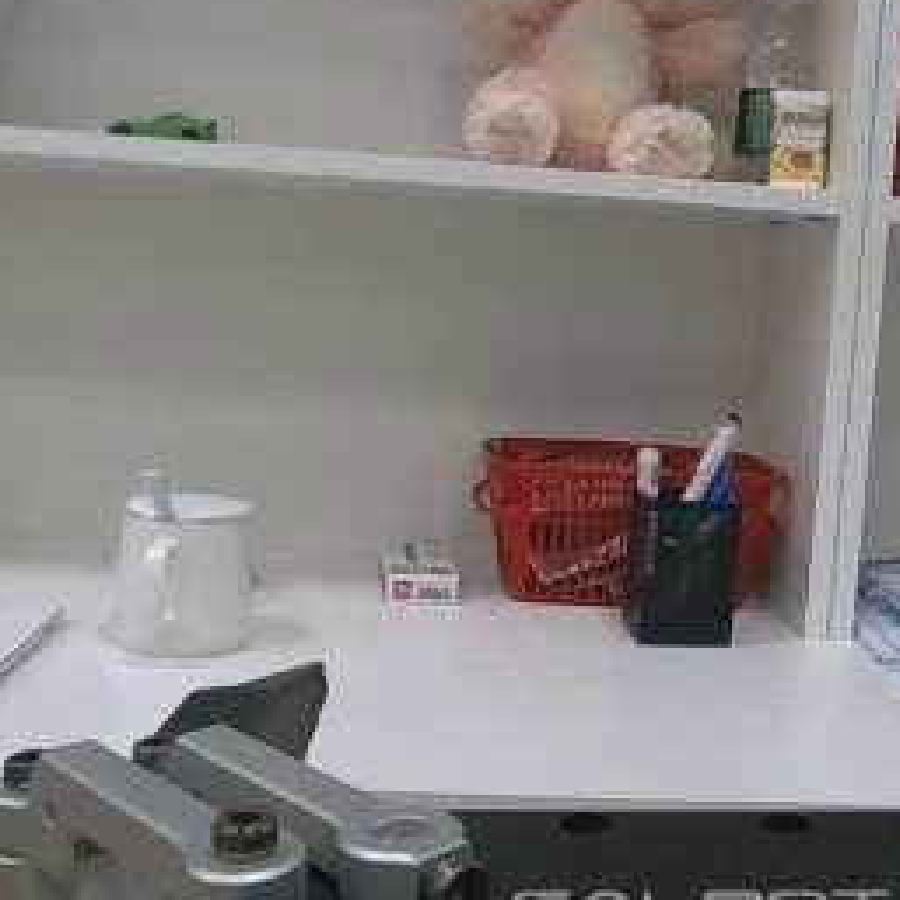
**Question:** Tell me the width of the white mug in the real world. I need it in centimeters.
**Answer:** approximately 8.6 cm

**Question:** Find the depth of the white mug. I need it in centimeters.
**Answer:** approximately 89.5 cm

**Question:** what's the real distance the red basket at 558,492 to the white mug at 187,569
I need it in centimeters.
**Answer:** approximately 31.5 cm

